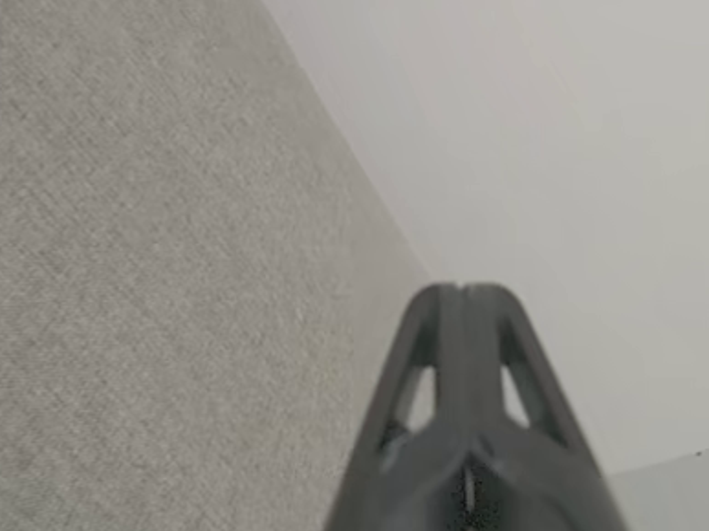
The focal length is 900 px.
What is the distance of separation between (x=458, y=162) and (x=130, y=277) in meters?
0.453

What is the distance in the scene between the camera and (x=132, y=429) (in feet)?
0.811

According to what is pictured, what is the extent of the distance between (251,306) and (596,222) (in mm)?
457

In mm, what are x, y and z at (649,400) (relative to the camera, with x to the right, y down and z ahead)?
(278, 126, 835)

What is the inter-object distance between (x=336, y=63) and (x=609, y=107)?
0.663 feet

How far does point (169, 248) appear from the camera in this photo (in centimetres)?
28.3

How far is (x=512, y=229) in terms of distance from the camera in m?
0.723

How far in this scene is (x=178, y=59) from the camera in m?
0.326

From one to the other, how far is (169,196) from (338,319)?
10.5cm

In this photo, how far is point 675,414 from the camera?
2.769ft

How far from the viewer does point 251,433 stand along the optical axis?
0.292m

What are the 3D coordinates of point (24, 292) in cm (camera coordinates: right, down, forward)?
(-7.9, 0.6, 23.0)

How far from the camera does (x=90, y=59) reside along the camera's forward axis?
0.918ft

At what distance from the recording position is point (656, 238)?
710mm

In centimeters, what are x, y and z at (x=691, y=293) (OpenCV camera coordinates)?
(28.7, 2.5, 74.5)

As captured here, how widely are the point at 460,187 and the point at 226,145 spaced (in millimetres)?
389

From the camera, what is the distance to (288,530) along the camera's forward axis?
0.296 metres

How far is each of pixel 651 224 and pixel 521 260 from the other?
0.365 ft
